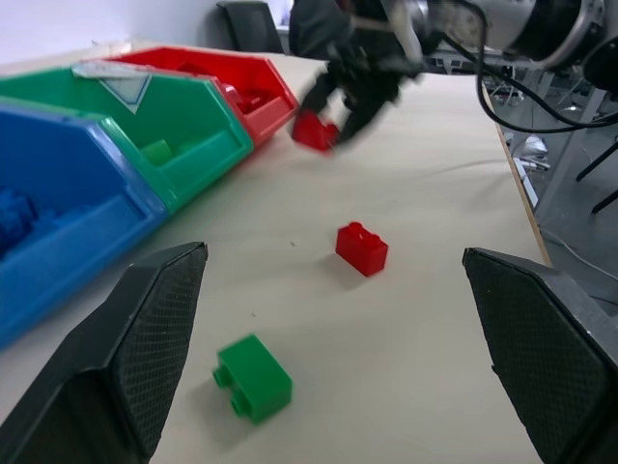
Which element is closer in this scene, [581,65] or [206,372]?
[206,372]

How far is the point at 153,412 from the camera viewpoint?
67 millimetres

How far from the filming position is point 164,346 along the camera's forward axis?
0.072 metres

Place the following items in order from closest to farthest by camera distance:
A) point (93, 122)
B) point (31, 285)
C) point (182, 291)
point (182, 291) < point (31, 285) < point (93, 122)

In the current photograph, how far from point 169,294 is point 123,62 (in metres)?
0.414

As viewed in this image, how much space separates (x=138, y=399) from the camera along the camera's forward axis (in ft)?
0.204

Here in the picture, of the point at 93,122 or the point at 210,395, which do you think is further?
the point at 93,122

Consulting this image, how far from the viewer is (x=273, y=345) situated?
0.594 ft

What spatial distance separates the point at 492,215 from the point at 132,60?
39.4 cm

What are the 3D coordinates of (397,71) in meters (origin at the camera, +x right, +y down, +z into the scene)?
(0.066, -0.122, 0.282)

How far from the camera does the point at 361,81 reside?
0.954 ft

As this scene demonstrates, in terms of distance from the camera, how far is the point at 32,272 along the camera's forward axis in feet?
0.516

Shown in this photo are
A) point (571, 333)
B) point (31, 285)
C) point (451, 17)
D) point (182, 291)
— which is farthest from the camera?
point (451, 17)

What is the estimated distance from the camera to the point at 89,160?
0.213 m

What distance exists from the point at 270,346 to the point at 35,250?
0.112 m

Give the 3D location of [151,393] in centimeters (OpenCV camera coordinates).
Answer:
(-2.8, 2.8, 6.6)

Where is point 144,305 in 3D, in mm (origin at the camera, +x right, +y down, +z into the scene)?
(-28, 12, 65)

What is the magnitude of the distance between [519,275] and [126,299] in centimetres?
7.6

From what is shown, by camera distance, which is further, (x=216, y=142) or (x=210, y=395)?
(x=216, y=142)

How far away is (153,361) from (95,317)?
0.041 feet

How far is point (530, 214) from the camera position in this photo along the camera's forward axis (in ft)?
0.978

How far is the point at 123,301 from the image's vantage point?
0.066m
